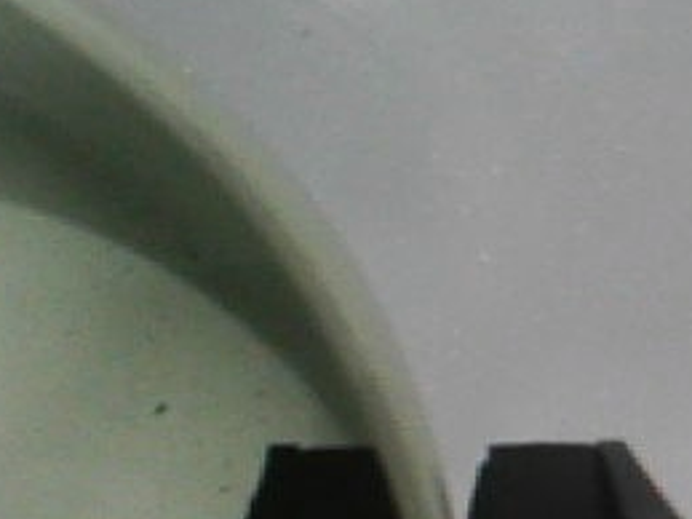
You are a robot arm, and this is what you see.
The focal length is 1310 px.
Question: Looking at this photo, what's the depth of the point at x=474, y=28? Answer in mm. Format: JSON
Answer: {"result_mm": 148}

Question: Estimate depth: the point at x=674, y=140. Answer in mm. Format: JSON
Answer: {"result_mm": 146}

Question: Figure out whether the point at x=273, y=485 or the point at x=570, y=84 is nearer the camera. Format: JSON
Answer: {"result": "point at x=273, y=485"}

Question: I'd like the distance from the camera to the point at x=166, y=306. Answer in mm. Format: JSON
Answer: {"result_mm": 159}

